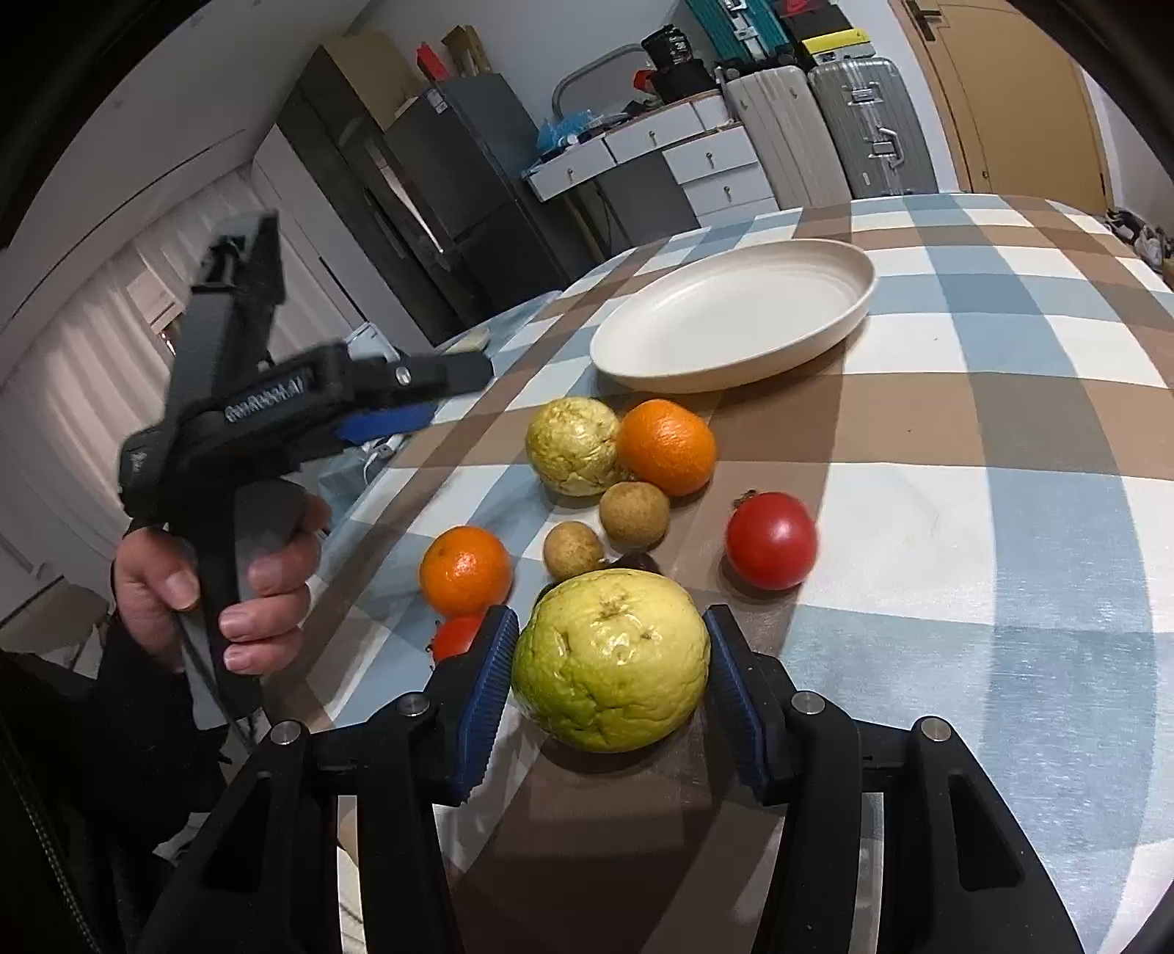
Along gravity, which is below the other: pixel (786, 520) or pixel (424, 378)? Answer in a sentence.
It's pixel (786, 520).

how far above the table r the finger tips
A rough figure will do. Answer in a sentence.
The tips are 1 inch up.

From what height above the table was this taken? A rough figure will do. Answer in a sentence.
It's 5 inches up.

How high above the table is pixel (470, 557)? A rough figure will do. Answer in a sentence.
It's 1 inch up.

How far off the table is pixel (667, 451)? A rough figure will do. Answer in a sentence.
It's 1 inch up.

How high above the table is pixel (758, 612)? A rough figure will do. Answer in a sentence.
It's 0 inches up.

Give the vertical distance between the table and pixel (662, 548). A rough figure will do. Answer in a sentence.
Its height is 0 inches.

